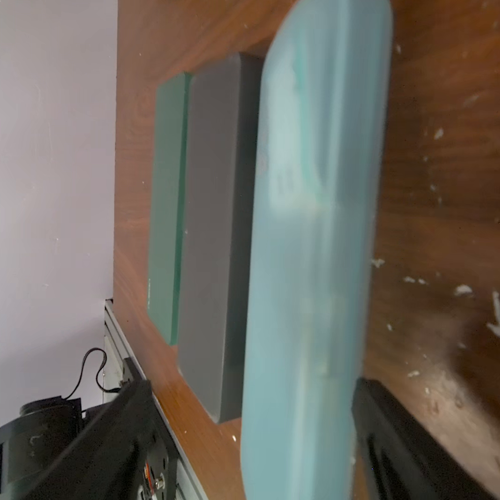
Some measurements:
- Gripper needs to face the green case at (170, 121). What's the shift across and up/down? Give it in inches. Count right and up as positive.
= (-2.3, 1.7)
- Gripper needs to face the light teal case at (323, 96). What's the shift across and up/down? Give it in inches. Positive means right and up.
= (1.1, 3.0)
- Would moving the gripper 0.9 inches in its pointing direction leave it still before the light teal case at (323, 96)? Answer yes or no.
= yes
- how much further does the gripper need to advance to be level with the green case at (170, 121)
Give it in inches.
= 7.7
